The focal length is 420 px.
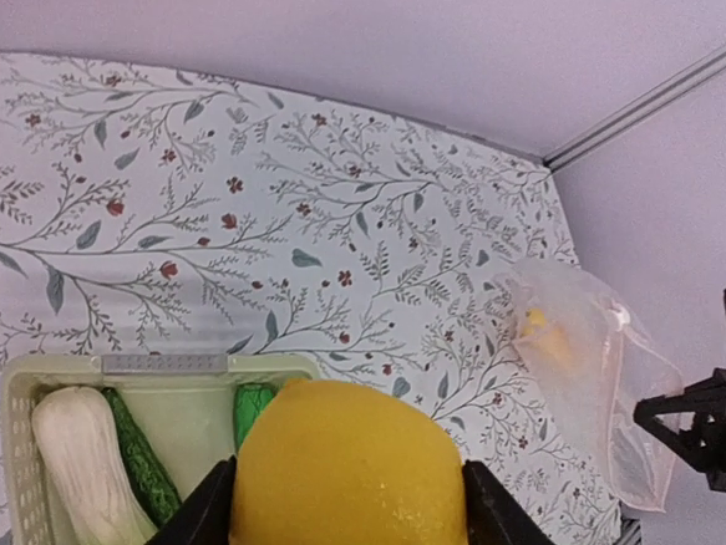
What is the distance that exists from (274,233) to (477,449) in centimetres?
32.6

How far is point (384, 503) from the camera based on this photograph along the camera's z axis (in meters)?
0.072

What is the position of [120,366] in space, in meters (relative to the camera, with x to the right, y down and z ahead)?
(-0.142, 0.056, 0.217)

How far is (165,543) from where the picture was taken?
0.057 m

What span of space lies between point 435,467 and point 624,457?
296 mm

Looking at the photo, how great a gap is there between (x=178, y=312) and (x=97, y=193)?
0.421 ft

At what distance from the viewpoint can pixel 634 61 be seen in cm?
49.9

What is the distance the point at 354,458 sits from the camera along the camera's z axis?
0.076 meters

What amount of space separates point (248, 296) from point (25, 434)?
8.54 inches

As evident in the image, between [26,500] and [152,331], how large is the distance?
0.166 metres

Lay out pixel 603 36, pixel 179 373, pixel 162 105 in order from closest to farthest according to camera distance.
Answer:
pixel 179 373 < pixel 162 105 < pixel 603 36

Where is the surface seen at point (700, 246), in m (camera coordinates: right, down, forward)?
(0.557, -0.040, 0.548)

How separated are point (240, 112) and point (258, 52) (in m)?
0.073

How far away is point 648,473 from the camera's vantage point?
269 mm

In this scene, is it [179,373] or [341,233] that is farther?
[341,233]

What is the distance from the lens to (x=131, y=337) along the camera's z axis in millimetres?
297

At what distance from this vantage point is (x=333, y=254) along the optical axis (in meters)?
0.424

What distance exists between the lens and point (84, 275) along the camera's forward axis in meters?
0.289

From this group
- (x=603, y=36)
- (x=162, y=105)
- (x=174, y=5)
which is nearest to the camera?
(x=174, y=5)

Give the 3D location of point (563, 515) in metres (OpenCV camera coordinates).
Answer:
(0.288, 0.346, 0.491)

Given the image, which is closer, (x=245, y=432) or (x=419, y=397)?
(x=245, y=432)

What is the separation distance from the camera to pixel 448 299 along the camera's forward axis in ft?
1.608

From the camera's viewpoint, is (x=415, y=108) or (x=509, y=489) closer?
(x=509, y=489)
